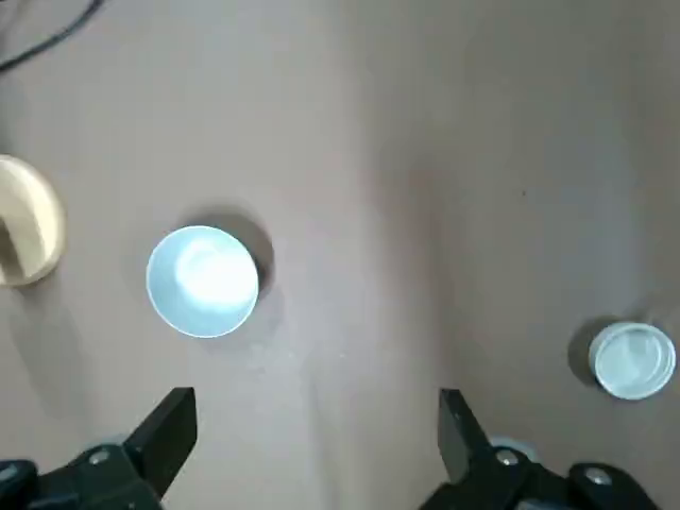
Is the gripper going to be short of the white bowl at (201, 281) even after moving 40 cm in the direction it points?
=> nope
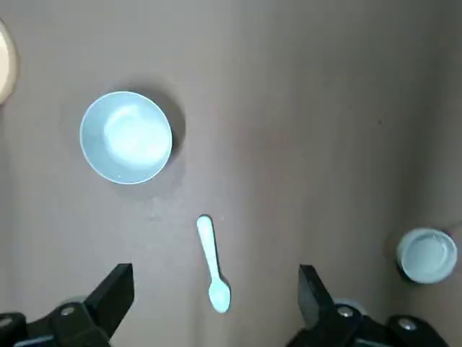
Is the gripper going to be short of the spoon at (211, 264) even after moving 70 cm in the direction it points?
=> nope
